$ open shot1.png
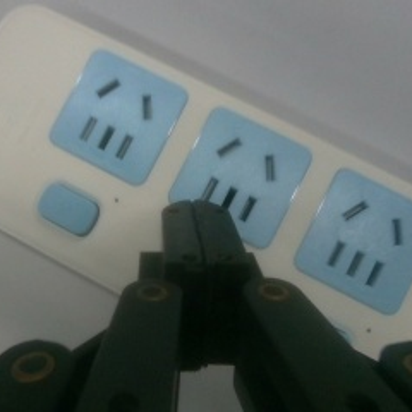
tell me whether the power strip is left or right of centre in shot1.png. left
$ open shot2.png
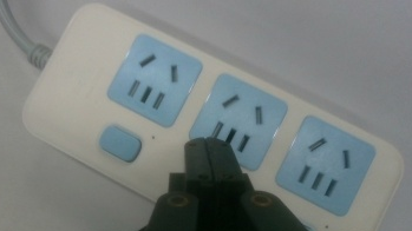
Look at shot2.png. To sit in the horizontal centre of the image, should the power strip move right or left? right
